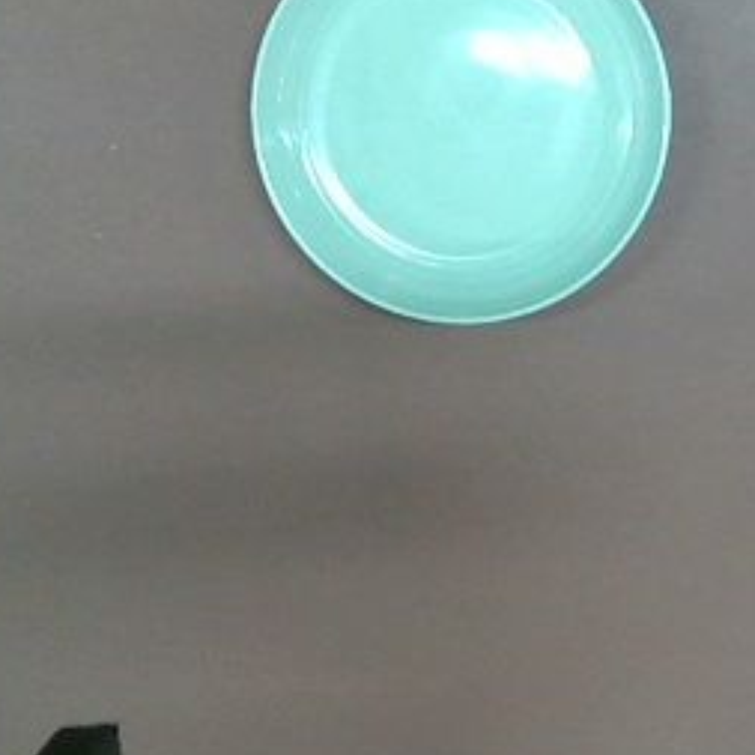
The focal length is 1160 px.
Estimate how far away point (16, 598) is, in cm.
61.3
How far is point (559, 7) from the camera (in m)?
0.556
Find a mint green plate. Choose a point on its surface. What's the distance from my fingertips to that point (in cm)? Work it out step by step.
Where the fingertips would meet: at (462, 741), depth ≈ 16.4 cm
Mint green plate: at (461, 85), depth ≈ 56.5 cm
Forward = object depth - fingertip depth = 56.5 - 16.4 = 40.1 cm
Right of the fingertips ≈ -2.7 cm
Down from the fingertips ≈ -17.5 cm
Total distance = √(forward² + right² + down²) = √(40.1² + (-2.7)² + (-17.5)²) = 43.8 cm
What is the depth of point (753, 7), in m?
0.560
